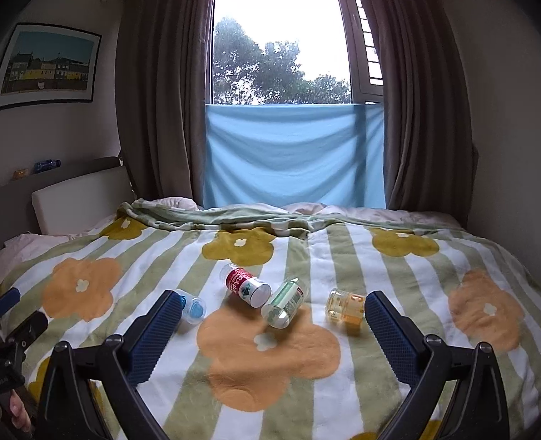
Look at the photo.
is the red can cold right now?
Can't tell its temperature from a photo.

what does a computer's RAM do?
It holds the data and programs in use so the processor can reach them quickly.

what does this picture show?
It shows drink cans lying on a flower-patterned bed in front of a curtained window, seen from a gripper's camera.

Need depth of the blue cup seen at x=192, y=306 from the camera. [metres]
0.399 meters

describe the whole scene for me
A bedroom with a bed under a striped, flower-patterned cover, and several drink cans lying on it. Behind the bed is a tall window with dark curtains and a blue cloth across its lower part. Black gripper fingers show at the bottom of the frame, and a framed picture hangs on the left wall.

What's the z-distance of the yellow cup seen at x=344, y=306 from the camera (metres)?
0.380 meters

